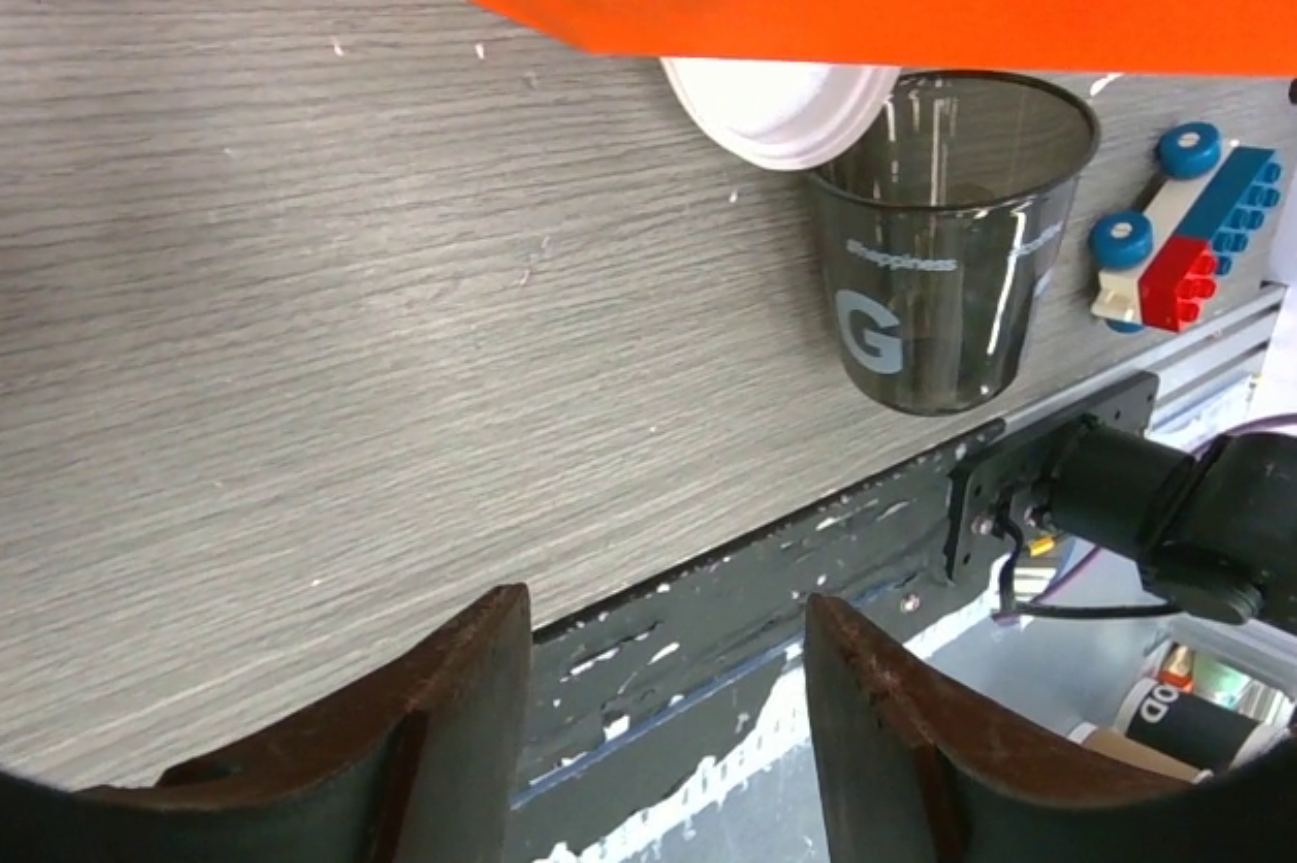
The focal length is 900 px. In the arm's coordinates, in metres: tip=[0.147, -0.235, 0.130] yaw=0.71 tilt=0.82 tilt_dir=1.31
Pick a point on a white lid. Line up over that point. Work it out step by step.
White lid: at (785, 112)
Where the gripper would land: (364, 418)
Error right in the picture ~ 0.123 m
Error up in the picture ~ 0.071 m
Picture right, in the arm's axes = (cos(yaw), sin(yaw)) = (cos(0.71), sin(0.71)) = (0.758, 0.652)
Picture up, in the arm's axes = (-sin(yaw), cos(yaw)) = (-0.652, 0.758)
Move = error right * picture right + error up * picture up = 0.123 * (0.758, 0.652) + 0.071 * (-0.652, 0.758) = (0.047, 0.134) m
Goal = tip + move = (0.147, -0.235) + (0.047, 0.134) = (0.194, -0.101) m
Distance to move = sqrt(0.047**2 + 0.134**2) = 0.142 m
Lined up already (within 0.02 m)? 0.142 >= 0.02, so no
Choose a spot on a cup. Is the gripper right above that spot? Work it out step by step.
Cup: at (926, 246)
Where the gripper would land: (364, 418)
Error right in the picture ~ 0.142 m
Error up in the picture ~ 0.036 m
Picture right, in the arm's axes = (cos(yaw), sin(yaw)) = (cos(0.71), sin(0.71)) = (0.758, 0.652)
Picture up, in the arm's axes = (-sin(yaw), cos(yaw)) = (-0.652, 0.758)
Move = error right * picture right + error up * picture up = 0.142 * (0.758, 0.652) + 0.036 * (-0.652, 0.758) = (0.084, 0.120) m
Goal = tip + move = (0.147, -0.235) + (0.084, 0.120) = (0.231, -0.115) m
Distance to move = sqrt(0.084**2 + 0.120**2) = 0.146 m
Lined up (within 0.02 m)? 0.146 >= 0.02, so no
